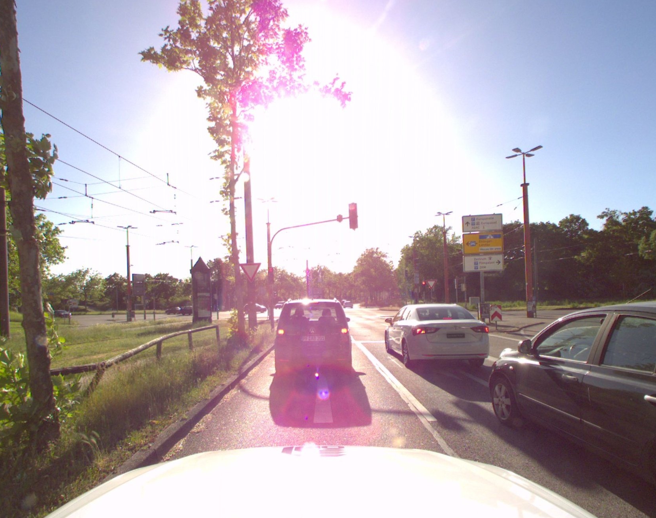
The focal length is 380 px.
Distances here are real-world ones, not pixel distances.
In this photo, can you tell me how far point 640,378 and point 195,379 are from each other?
20.2ft

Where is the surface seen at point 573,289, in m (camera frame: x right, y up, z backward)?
(39.68, -5.23, -64.59)

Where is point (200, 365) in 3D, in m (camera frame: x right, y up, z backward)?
(-2.52, -2.06, -7.23)

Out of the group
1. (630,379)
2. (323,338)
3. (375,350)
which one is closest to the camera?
(630,379)

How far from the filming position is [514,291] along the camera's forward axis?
6670cm

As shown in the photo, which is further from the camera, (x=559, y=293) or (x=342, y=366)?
(x=559, y=293)

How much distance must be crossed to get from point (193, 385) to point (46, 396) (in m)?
2.57

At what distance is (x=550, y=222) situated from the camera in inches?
2844

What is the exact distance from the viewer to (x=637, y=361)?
326cm

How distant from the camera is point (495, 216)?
2289cm

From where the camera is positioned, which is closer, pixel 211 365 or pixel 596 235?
pixel 211 365

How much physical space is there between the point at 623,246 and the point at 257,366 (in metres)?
73.9

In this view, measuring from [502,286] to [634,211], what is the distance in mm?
23105

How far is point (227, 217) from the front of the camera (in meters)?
12.7

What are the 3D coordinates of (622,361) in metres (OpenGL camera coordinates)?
(2.51, -0.88, -3.36)

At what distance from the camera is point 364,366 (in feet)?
29.4

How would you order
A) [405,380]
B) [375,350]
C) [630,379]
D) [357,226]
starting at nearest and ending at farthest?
[630,379]
[405,380]
[375,350]
[357,226]

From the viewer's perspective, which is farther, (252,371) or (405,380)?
(252,371)

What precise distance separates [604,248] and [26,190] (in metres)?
77.1

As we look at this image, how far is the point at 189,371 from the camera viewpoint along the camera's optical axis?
22.1ft

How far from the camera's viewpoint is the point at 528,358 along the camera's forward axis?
4.27 meters

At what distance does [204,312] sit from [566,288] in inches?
2380

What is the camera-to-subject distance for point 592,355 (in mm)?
3404
